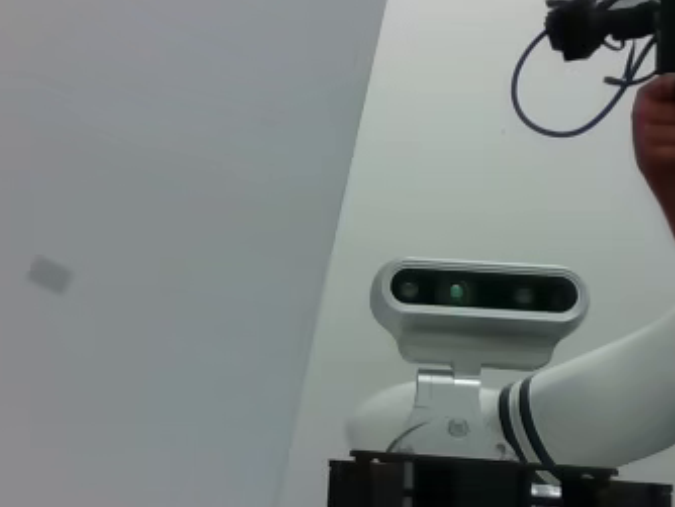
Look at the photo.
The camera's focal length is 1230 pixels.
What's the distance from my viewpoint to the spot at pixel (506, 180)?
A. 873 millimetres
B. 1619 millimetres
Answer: B
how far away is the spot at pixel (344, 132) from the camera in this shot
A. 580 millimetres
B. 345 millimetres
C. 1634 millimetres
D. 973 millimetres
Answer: D
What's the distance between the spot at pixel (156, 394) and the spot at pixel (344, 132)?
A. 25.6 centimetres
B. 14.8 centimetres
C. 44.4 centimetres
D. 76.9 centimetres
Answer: A
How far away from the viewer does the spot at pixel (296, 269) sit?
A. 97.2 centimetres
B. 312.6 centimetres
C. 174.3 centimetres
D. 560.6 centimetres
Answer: A
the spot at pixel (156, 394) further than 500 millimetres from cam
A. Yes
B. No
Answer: A
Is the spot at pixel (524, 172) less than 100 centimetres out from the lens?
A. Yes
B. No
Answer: B
